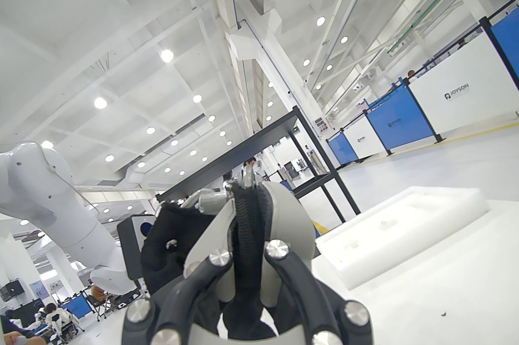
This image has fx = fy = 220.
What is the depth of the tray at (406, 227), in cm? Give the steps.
Real span ≈ 30.5 cm
Edges: (330, 266), (473, 188)
Span in the image = √((473 − 330)² + (266 − 188)²) = 163 px
Depth = focal length × real span / span in the image = 220 × 30.5 / 163 = 41.2 cm
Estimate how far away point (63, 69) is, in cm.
314.3
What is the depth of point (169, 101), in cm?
518.6
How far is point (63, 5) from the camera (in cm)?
243.2
